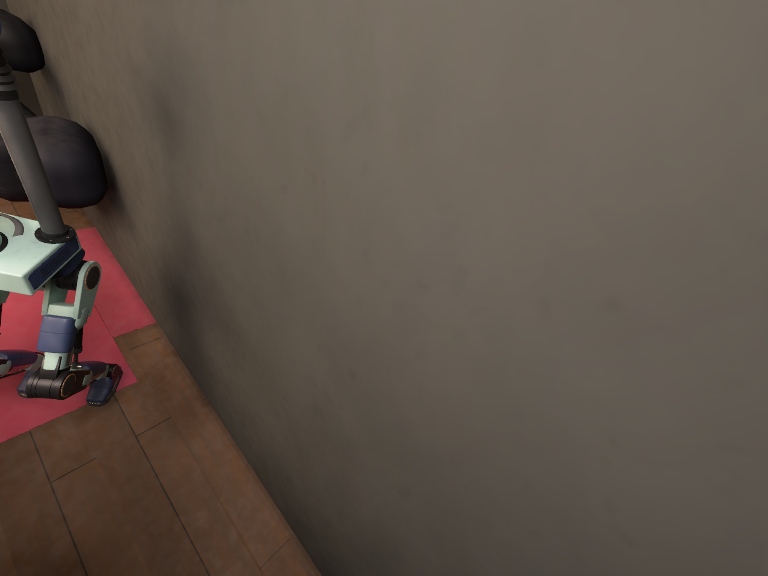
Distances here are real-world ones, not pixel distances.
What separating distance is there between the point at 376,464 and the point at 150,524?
1154 mm

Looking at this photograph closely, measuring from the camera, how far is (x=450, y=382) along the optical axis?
19.85 inches

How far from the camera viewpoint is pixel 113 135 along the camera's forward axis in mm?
1217

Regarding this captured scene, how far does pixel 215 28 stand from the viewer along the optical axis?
598 millimetres

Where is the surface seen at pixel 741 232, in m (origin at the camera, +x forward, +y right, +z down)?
(0.251, 0.273, -0.042)

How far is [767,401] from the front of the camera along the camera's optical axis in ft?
0.896

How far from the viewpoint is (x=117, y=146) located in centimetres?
122.9

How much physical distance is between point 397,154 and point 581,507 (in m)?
0.516

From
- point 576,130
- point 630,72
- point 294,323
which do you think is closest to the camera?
point 630,72

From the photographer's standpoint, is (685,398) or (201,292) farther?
(201,292)

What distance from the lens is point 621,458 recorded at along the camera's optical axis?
0.369 m

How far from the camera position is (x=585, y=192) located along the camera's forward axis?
1.013 feet

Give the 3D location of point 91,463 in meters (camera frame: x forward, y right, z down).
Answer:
(1.334, -1.186, 0.711)

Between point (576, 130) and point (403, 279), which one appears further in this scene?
point (403, 279)

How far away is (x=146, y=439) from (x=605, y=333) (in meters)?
1.803

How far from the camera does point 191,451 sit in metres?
1.477

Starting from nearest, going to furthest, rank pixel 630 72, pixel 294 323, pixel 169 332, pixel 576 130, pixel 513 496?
pixel 630 72 < pixel 576 130 < pixel 513 496 < pixel 294 323 < pixel 169 332

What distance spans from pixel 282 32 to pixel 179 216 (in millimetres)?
755

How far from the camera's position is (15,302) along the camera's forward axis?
1.653 meters

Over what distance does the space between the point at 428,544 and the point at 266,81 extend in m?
0.955

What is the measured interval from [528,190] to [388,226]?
7.94 inches

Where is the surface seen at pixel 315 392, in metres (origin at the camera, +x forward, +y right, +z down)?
(0.820, -0.171, 0.260)
